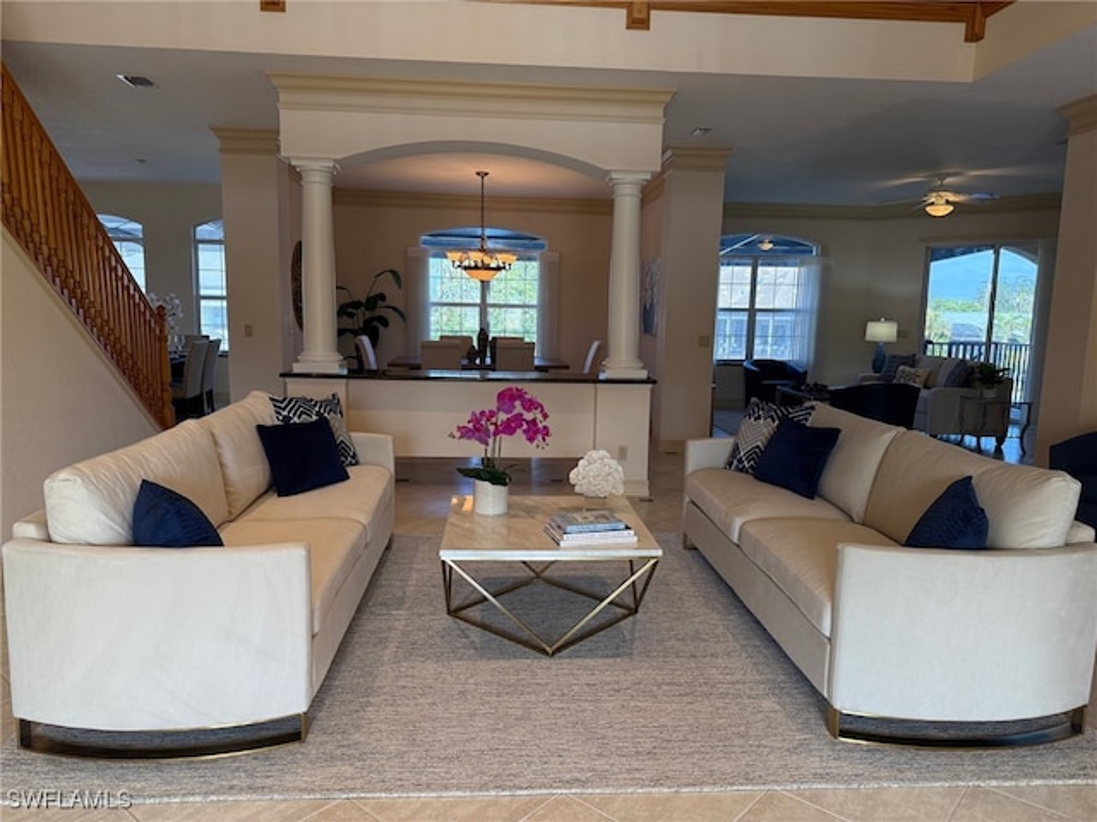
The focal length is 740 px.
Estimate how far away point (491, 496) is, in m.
3.270
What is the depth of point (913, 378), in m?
8.633
